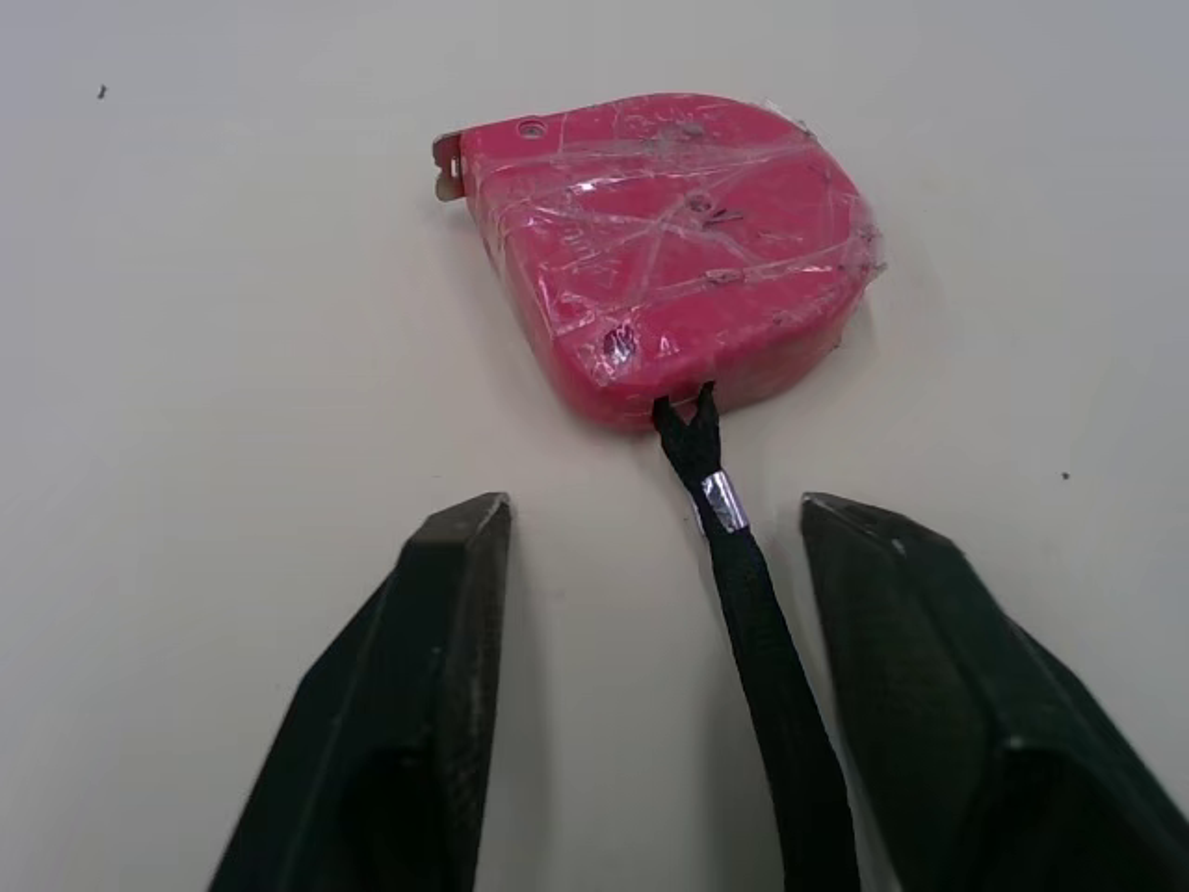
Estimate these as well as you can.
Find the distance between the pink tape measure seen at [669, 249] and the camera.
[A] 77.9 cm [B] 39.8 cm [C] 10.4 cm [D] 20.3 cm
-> C
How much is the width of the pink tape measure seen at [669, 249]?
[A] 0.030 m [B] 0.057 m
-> B
